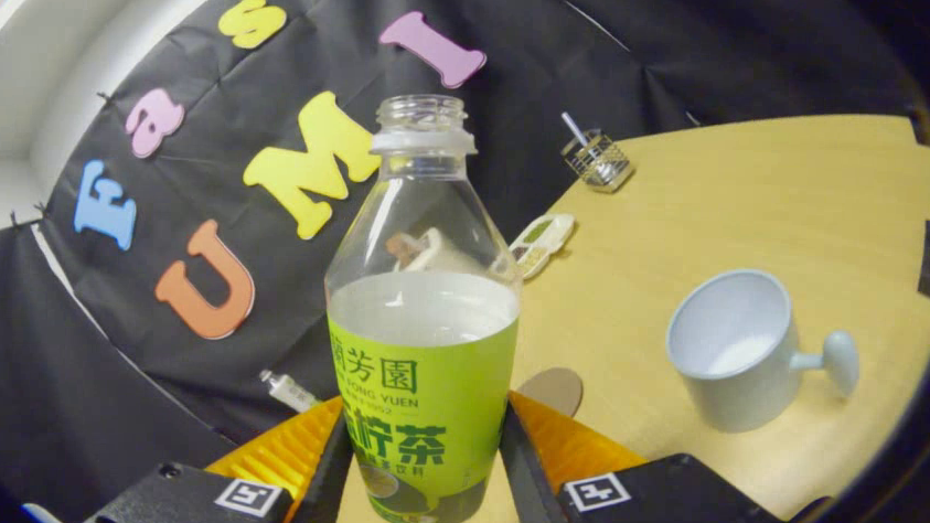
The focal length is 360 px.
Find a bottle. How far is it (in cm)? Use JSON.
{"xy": [420, 278], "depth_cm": 8.9}
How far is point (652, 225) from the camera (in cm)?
38.3
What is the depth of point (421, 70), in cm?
78.1
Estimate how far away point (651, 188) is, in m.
0.458
